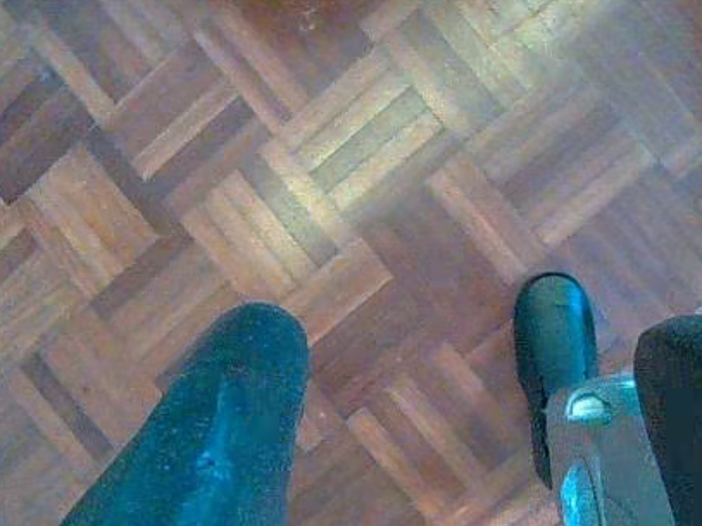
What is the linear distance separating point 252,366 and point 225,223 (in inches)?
25.06

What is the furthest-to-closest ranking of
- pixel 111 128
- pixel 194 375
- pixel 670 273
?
pixel 111 128 → pixel 670 273 → pixel 194 375

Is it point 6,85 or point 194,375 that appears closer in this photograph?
point 194,375

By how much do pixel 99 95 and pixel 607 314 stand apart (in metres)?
0.538

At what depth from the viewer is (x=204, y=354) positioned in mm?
83

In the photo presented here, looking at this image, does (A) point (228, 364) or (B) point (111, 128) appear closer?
(A) point (228, 364)

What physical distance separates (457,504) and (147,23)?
0.558m

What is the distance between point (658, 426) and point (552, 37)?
0.610 metres

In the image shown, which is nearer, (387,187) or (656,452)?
(656,452)

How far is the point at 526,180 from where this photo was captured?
645mm

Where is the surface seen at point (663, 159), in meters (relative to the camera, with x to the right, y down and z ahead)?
(0.285, -0.095, 0.622)

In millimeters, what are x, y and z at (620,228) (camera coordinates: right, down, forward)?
(248, -32, 630)

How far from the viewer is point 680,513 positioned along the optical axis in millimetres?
84

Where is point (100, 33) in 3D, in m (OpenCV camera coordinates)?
(-0.243, -0.224, 0.726)

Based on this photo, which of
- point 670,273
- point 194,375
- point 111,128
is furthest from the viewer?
point 111,128

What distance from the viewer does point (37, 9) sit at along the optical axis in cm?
73.8

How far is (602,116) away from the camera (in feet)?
2.074

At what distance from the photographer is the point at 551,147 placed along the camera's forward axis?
2.102ft

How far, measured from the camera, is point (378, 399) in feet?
2.232

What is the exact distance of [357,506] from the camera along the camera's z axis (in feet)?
2.252

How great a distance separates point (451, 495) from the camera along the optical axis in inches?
26.30

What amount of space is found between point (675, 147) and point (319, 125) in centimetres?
33.1

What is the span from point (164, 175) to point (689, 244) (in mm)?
506
